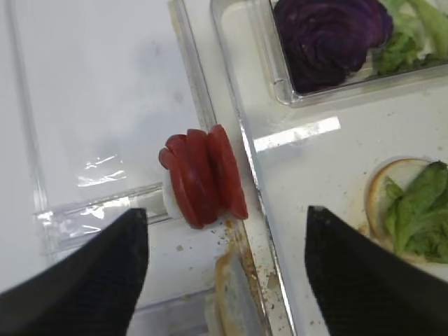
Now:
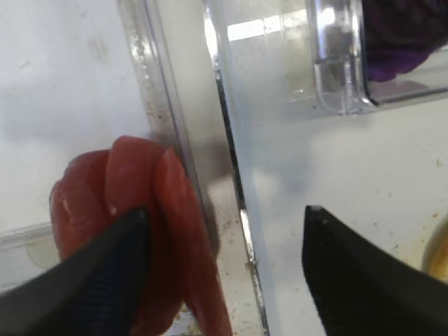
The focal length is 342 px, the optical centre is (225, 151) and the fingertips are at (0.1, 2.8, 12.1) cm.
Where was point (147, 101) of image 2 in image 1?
[200, 119]
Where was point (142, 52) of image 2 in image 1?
[198, 95]
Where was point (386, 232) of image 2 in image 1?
[337, 185]
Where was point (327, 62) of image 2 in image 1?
[278, 82]
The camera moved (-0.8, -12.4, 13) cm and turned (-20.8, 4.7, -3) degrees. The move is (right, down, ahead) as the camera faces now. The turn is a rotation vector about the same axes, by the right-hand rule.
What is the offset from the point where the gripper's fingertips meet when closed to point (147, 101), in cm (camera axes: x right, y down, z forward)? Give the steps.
In image 1: (200, 119)
Lens distortion: small
Corrected for the turn = (200, 119) rotated by (20.8, -4.7, 3) degrees = (172, -20)
Parallax in y = -20 - 101 = -121 px
Pixels from centre = -20 - 151 = -171 px
Depth = (focal length * move down - pixels from centre * move ahead) / parallax = (342 * (-12.4) - (-171) * 13) / (-121) = (-4240.8 - (-2223)) / (-121) = -2017.8 / (-121) = 16.7 cm
Right of the camera = (x - centre x) * depth / focal length = (147 - 225) * 16.7 / 342 = -3.8 cm
Down from the camera = (y - centre y) * depth / focal length = (101 - 151) * 16.7 / 342 = -2.4 cm
Offset = (right, down, depth) - fingertips = (-3.8, -2.4, 16.7) - (0.1, 2.8, 12.1) = (-3.9, -5.2, 4.6) cm
Between the fingers? no
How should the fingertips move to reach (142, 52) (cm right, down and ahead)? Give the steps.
In image 1: (198, 95)
Lens distortion: small
Corrected for the turn = (198, 95) rotated by (20.8, -4.7, 3) degrees = (170, -51)
Parallax in y = -51 - 52 = -103 px
Pixels from centre = -51 - 151 = -202 px
Depth = (focal length * move down - pixels from centre * move ahead) / parallax = (342 * (-12.4) - (-202) * 13) / (-103) = (-4240.8 - (-2626)) / (-103) = -1614.8 / (-103) = 15.7 cm
Right of the camera = (x - centre x) * depth / focal length = (142 - 225) * 15.7 / 342 = -3.8 cm
Down from the camera = (y - centre y) * depth / focal length = (52 - 151) * 15.7 / 342 = -4.5 cm
Offset = (right, down, depth) - fingertips = (-3.8, -4.5, 15.7) - (0.1, 2.8, 12.1) = (-3.9, -7.3, 3.6) cm
Between the fingers? no
